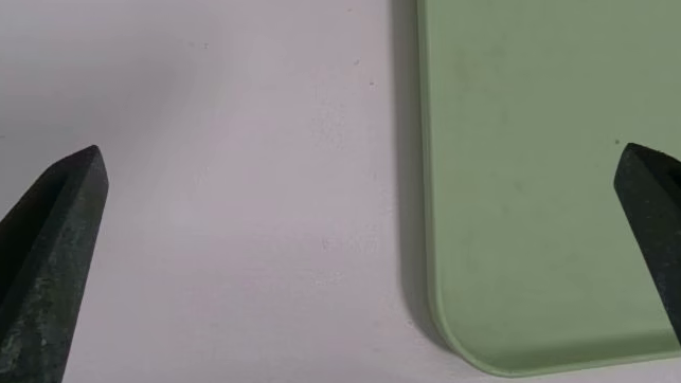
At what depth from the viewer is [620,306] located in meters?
0.281

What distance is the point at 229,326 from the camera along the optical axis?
23.7 cm

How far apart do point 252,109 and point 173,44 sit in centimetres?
3.5

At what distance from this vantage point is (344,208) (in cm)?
24.8

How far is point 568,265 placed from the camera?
0.274 m

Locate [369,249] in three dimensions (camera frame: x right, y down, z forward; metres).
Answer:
(0.010, 0.021, 0.251)

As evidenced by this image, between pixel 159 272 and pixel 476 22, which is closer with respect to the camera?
pixel 159 272

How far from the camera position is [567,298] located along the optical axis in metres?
0.274

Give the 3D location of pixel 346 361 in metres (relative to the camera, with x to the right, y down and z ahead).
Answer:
(0.002, 0.062, 0.249)

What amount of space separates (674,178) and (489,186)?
151mm

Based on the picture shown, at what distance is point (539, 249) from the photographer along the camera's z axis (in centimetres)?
27.0

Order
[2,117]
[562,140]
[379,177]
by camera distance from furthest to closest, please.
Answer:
[562,140]
[379,177]
[2,117]

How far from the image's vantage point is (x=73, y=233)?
0.103m

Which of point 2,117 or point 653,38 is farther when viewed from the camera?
point 653,38

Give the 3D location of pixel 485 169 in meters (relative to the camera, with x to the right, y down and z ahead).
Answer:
(0.055, -0.008, 0.263)

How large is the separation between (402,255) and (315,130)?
57 millimetres

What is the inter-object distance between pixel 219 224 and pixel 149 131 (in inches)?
1.56

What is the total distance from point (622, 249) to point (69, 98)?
218 millimetres

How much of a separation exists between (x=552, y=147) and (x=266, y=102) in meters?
0.114

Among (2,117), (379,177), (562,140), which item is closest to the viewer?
(2,117)

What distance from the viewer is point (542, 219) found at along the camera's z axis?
27.0cm

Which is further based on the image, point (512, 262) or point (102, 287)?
point (512, 262)

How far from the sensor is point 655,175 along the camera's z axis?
0.114 meters
